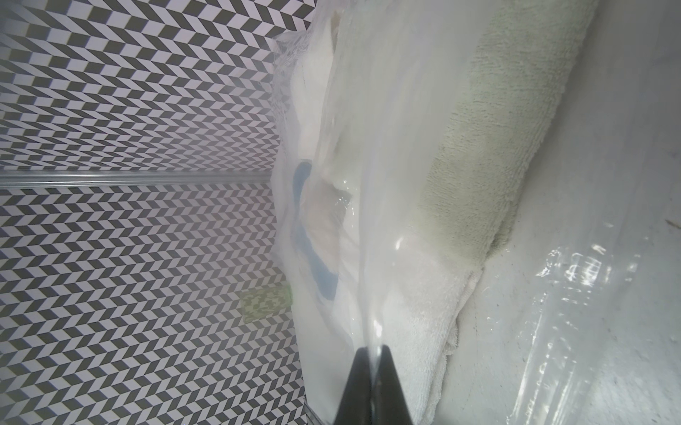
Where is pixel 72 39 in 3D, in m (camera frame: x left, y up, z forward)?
(0.401, 0.241, 0.348)

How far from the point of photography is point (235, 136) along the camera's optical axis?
64.9 centimetres

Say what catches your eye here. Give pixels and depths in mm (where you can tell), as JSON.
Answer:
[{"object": "towel", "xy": [497, 147], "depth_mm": 139}, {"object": "vacuum bag", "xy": [369, 183]}]

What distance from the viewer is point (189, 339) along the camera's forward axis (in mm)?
631

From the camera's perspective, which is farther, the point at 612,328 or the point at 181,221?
the point at 181,221

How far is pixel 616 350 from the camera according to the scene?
0.108 metres

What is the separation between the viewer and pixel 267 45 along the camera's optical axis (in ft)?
1.343

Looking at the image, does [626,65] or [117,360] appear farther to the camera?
[117,360]

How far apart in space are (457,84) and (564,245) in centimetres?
10.6

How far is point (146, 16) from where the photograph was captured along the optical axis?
0.341 m

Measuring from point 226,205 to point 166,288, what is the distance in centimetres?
26.4

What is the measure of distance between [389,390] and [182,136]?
0.718 meters

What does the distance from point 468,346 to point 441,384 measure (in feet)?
0.165

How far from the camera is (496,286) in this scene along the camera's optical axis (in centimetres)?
15.4

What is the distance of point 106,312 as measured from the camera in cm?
56.4

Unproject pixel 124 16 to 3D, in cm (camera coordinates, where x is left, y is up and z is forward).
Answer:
(31.6, 26.4, 33.7)

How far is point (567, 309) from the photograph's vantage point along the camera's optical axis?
4.82 inches

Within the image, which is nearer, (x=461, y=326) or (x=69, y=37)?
(x=461, y=326)
